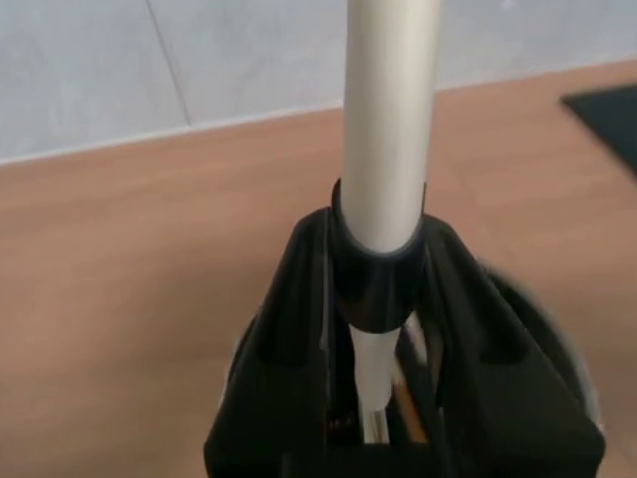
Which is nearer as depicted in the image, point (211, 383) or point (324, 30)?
point (211, 383)

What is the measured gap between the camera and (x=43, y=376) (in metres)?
0.380

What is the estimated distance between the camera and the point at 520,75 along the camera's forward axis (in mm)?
642

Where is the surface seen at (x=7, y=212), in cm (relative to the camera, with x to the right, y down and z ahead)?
(-33.6, -2.8, 50.8)

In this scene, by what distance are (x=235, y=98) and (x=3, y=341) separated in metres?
0.379

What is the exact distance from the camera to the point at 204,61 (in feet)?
1.843

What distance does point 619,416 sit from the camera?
336 millimetres

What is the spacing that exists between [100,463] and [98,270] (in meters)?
0.187

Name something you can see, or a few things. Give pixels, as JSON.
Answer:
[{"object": "long cream handle", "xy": [386, 102]}]

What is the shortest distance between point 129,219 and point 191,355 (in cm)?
18.8

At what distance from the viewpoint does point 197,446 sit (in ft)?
1.113

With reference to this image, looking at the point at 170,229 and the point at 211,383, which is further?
the point at 170,229

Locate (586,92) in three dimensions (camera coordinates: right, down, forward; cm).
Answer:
(36.7, -20.0, 59.8)

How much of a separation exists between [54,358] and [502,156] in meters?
0.505

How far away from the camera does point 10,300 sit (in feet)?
1.414

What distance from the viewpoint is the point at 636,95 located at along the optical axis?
1.883 feet

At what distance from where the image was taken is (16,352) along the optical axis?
0.395m

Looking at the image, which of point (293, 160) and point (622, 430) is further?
point (293, 160)
